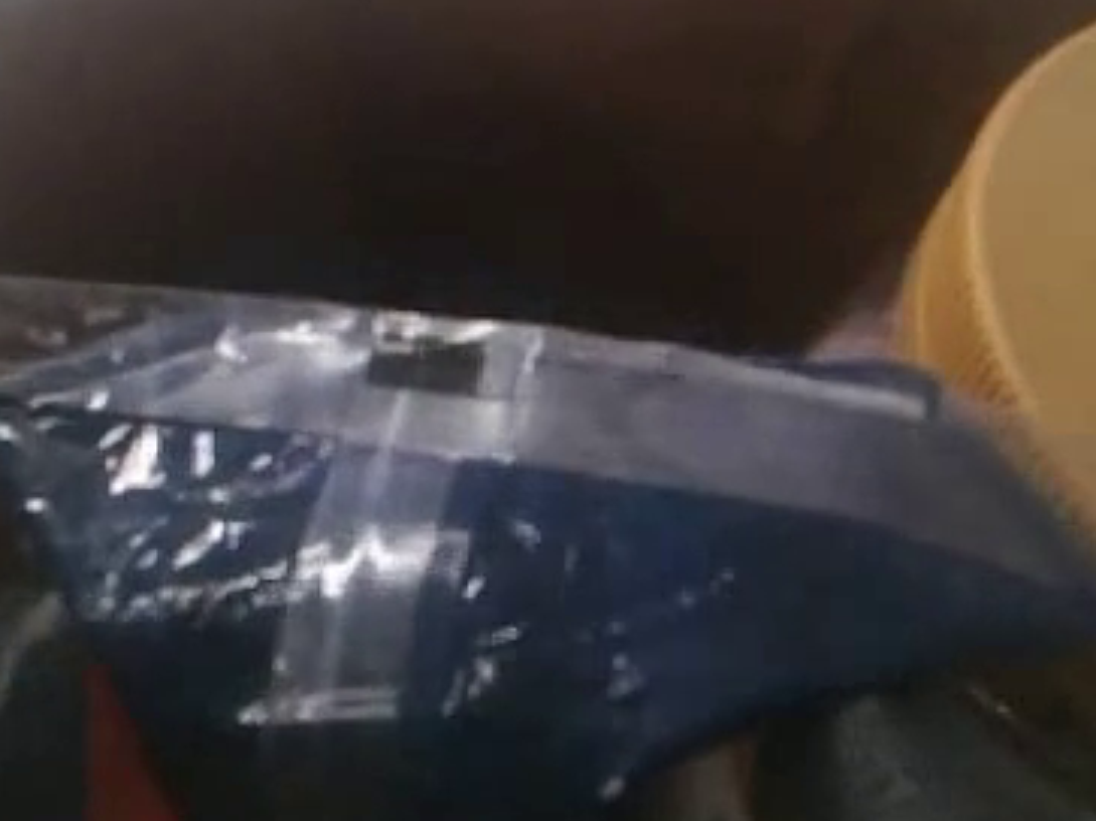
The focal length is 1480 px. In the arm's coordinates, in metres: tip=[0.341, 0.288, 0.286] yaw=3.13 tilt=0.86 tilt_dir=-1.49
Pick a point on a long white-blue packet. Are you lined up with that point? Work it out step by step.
Long white-blue packet: at (451, 532)
Where the gripper would land if lowered vertically: (436, 733)
Error right in the image: about 0.003 m
Error up in the image: about 0.009 m
Image right, in the arm's axes = (cos(yaw), sin(yaw)) = (cos(3.13), sin(3.13)) = (-1.000, 0.012)
Image up, in the arm's axes = (-sin(yaw), cos(yaw)) = (-0.012, -1.000)
Move = error right * image right + error up * image up = 0.003 * (-1.000, 0.012) + 0.009 * (-0.012, -1.000) = (-0.003, -0.009) m
Goal = tip + move = (0.341, 0.288) + (-0.003, -0.009) = (0.338, 0.279) m
Distance to move = sqrt((-0.003)^2 + (-0.009)^2) = 0.009 m
Lined up (within 0.02 m)? 0.009 < 0.02, so yes
